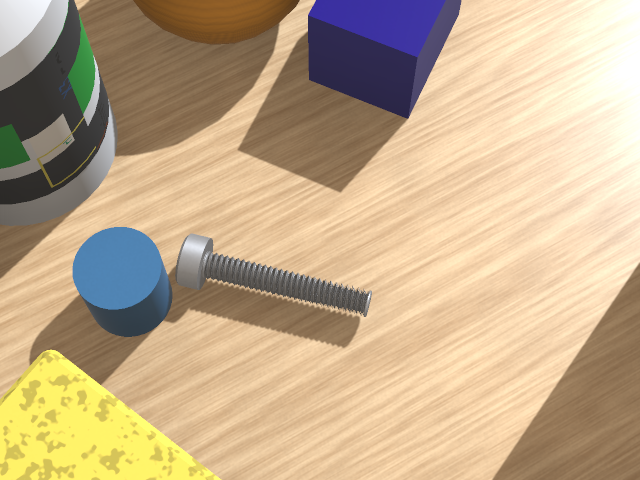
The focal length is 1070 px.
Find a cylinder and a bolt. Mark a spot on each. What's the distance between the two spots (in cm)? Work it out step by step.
Cylinder: pixel (123, 281), depth ≈ 28.6 cm
Bolt: pixel (261, 277), depth ≈ 30.0 cm
Difference in the image plane ≈ 3.6 cm
Depth difference = 30.0 - 28.6 = 1.4 cm
Straight-line distance = sqrt(difference in the image plane^2 + depth difference^2) = sqrt(3.6^2 + 1.4^2) = 3.9 cm
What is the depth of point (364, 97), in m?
0.332
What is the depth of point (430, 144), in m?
0.328
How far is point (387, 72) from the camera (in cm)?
31.4
